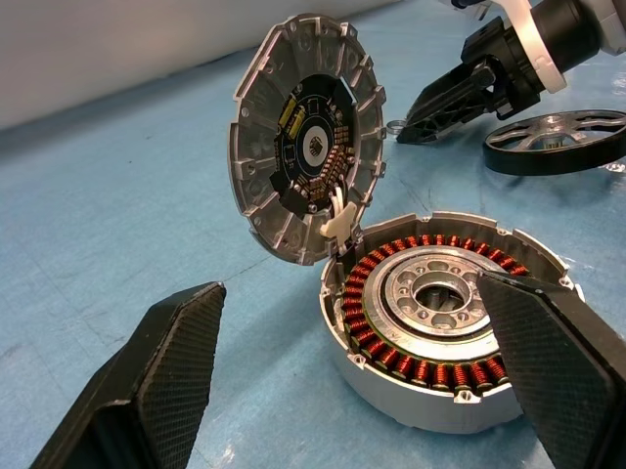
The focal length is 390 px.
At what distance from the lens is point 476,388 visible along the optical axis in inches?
4.61

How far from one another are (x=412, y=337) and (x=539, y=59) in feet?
0.627

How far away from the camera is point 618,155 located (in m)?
0.207

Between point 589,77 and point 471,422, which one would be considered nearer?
point 471,422

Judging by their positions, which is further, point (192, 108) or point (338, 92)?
point (192, 108)

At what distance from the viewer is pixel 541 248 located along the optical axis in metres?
0.148

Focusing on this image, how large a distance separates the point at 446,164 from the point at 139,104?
372 millimetres

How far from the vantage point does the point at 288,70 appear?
0.396ft

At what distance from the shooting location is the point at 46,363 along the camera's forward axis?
6.90 inches

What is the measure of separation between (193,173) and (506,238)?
0.237 meters

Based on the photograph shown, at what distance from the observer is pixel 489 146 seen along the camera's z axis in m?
0.244

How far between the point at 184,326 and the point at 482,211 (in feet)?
0.634

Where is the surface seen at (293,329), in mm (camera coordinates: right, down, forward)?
(-9, 41, 175)

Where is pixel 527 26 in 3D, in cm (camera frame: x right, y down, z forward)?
(12.4, -12.3, 21.9)

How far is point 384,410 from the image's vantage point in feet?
0.420

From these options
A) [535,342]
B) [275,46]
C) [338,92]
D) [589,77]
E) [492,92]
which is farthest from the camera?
[589,77]

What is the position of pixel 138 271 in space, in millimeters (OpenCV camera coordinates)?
(-101, 19, 220)

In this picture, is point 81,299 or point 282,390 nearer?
point 282,390

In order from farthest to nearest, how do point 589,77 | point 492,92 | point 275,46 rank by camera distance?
point 589,77
point 492,92
point 275,46

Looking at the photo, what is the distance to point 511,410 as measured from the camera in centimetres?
11.8

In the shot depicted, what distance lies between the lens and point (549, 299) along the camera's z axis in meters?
0.074

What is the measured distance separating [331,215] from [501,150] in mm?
137

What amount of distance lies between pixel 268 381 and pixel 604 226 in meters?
0.190
